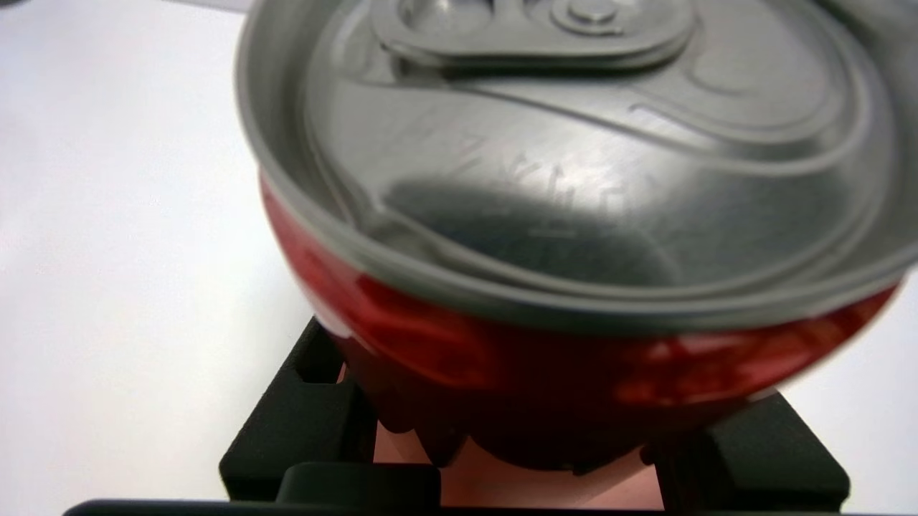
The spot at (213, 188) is 0.0 inches above the tabletop.
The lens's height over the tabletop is 8.6 inches.
